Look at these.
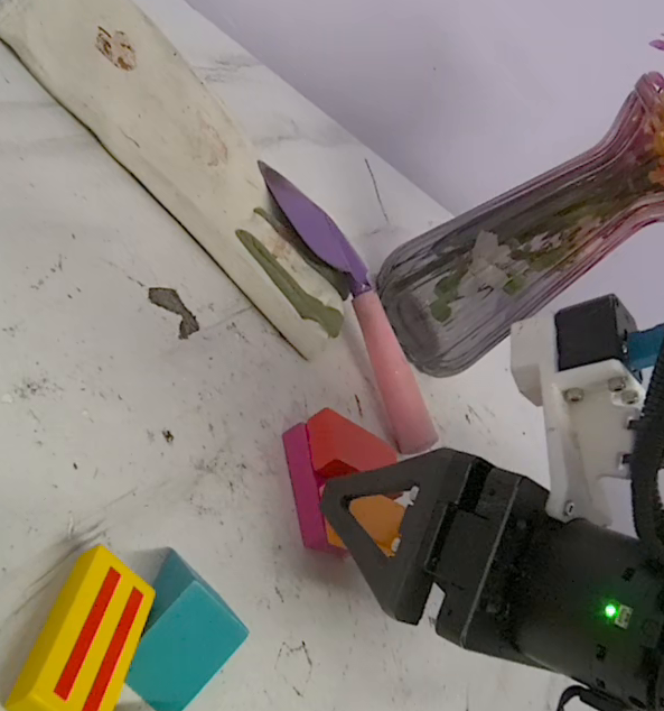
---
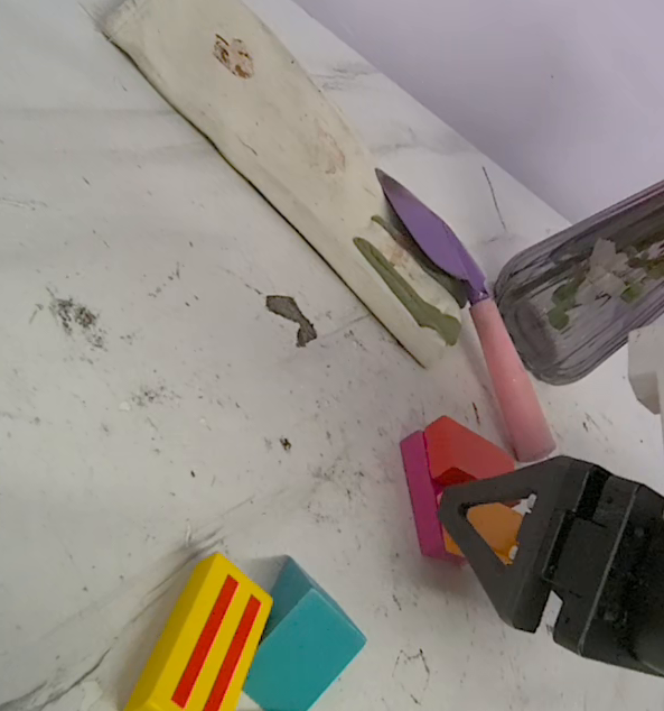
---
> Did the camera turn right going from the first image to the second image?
no
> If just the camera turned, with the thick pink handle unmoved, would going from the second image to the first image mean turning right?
yes
